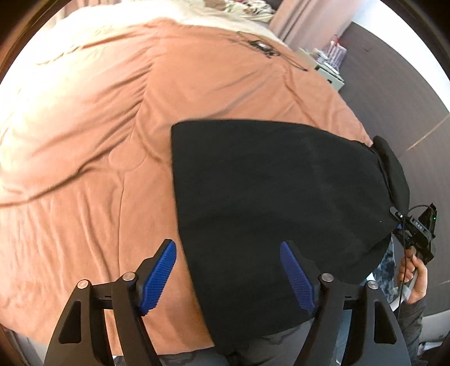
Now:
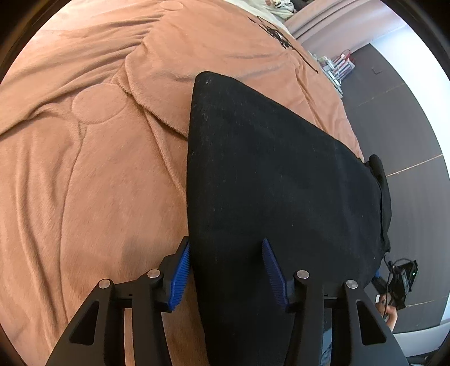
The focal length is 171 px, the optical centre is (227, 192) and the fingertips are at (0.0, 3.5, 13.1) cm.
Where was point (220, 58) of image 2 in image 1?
[207, 95]
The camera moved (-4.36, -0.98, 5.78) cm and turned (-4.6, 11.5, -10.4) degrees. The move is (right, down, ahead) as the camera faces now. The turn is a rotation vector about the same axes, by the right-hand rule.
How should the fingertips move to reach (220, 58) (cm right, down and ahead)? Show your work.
In image 1: (207, 95)
Lens distortion: too large to triangulate
Depth ≈ 19.5 cm
Right of the camera ≈ -1.0 cm
Down from the camera ≈ -19.9 cm
From the fingertips = (right, down, depth) - fingertips = (-1.0, -19.9, 19.5) - (0.0, 3.5, 13.1) = (-1.0, -23.4, 6.4) cm
Would the fingertips close on that exact spot? no
